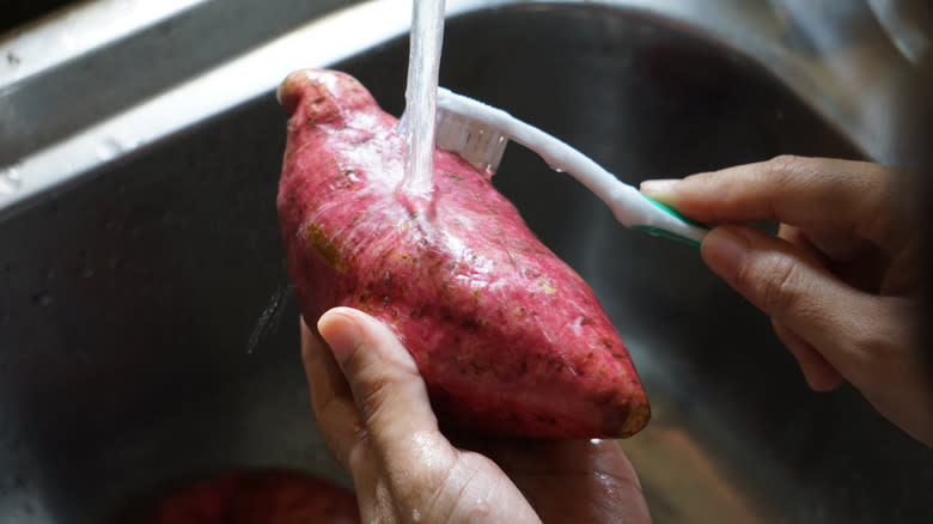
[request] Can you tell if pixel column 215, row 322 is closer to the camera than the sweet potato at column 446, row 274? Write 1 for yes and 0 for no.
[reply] 0
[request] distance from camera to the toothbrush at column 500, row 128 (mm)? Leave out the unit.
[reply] 403
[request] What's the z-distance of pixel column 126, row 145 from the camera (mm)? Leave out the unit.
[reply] 436
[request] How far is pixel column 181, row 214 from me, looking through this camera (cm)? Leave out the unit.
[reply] 45.8
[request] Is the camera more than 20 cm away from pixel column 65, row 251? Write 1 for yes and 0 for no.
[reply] 1
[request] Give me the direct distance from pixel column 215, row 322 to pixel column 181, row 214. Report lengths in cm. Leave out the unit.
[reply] 5.2
